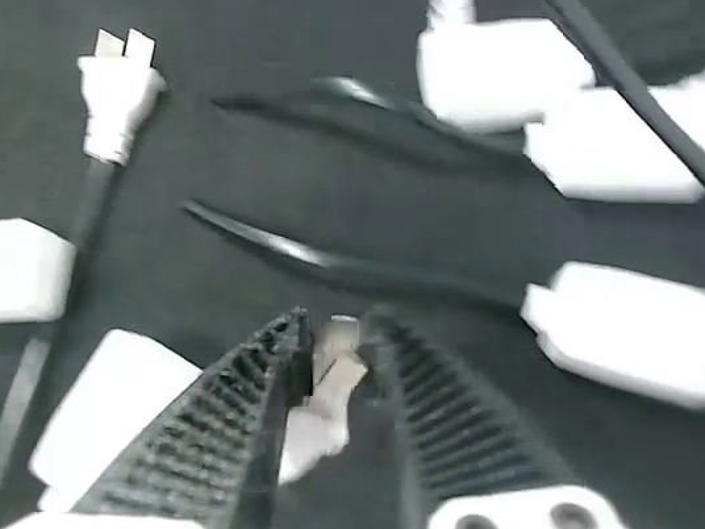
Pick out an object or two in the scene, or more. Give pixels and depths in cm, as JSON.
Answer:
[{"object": "loose white two-prong plug", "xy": [117, 95], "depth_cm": 22.7}]

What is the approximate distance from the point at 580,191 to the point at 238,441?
0.502ft

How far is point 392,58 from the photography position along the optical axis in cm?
22.7

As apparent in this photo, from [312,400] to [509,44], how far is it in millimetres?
141

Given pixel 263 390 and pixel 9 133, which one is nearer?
pixel 263 390

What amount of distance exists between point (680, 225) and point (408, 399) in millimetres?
140

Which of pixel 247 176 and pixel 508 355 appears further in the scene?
pixel 247 176

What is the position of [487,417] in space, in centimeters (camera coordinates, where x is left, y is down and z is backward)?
(-2.2, 2.5, -9.7)

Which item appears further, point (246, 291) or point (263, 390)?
point (246, 291)

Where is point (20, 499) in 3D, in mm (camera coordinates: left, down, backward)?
(106, 75, -196)

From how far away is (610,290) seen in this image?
6.88 inches

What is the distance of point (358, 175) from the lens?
0.705 ft

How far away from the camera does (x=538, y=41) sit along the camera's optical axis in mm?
201

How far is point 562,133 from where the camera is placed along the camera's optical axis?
19.6 centimetres

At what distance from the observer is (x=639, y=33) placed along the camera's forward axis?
8.58 inches

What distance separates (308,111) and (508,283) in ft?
0.321

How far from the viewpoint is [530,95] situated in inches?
7.88

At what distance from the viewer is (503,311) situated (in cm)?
19.5
